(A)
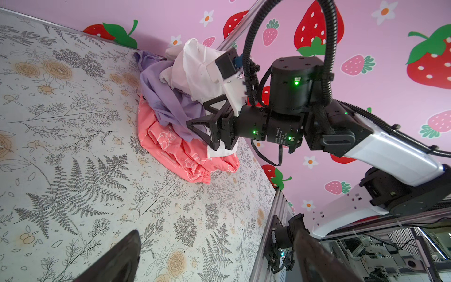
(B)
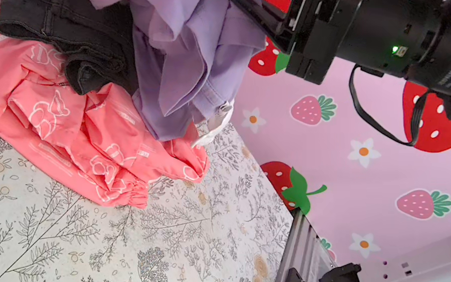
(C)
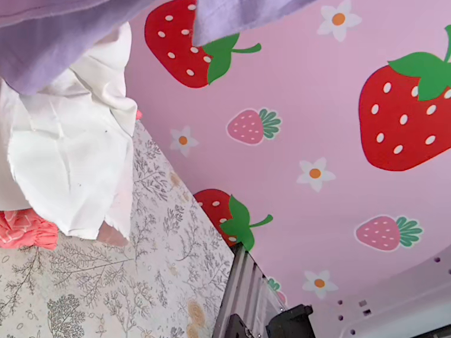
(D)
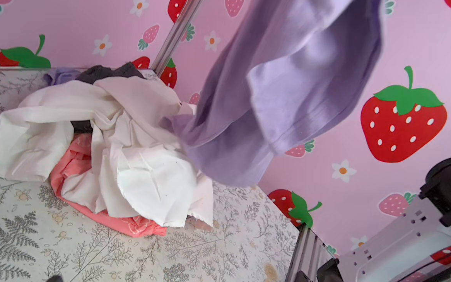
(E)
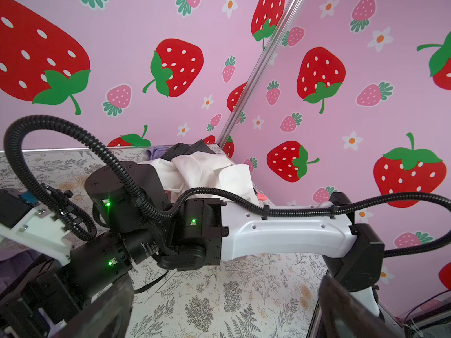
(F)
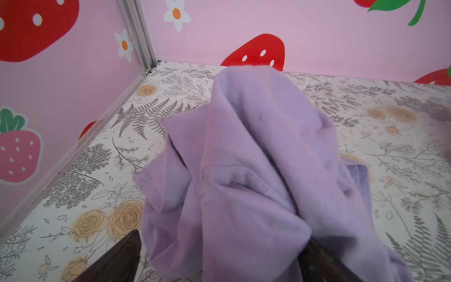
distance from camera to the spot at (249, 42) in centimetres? 34.4
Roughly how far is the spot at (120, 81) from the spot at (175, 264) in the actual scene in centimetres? 37.2
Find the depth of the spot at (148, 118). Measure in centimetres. 26.5
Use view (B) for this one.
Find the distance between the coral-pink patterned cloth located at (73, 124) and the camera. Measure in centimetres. 36.1
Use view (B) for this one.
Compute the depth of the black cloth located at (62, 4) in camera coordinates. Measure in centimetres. 36.1
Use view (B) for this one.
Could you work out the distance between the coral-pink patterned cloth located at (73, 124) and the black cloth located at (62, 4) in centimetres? 13.2
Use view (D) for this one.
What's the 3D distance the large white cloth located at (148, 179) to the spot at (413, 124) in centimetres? 65.6
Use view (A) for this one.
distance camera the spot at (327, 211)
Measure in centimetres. 45.3
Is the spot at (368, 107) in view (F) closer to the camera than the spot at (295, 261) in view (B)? yes
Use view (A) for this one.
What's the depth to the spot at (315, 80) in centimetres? 18.6
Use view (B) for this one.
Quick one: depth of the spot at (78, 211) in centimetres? 36.3
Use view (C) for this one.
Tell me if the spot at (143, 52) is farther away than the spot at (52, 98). yes
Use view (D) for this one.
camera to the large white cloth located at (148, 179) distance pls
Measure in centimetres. 36.1
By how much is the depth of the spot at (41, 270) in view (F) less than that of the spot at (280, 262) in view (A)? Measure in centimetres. 36.9
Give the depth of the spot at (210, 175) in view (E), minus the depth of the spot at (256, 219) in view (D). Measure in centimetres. -23.4
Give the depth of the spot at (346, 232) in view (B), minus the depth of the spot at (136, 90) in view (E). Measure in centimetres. 31.5
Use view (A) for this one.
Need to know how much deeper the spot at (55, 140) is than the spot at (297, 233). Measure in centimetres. 15.3
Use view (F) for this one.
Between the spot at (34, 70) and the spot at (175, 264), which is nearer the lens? spot at (175, 264)
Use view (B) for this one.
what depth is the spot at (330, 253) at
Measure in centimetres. 89.0
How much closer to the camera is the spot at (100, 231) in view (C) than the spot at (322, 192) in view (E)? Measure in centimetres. 26.8
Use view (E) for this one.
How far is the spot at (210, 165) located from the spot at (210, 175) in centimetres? 3.0
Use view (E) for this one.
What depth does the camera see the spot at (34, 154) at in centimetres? 44.9
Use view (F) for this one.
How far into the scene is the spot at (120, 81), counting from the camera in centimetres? 35.3
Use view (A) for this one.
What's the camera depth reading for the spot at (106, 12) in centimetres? 38.0
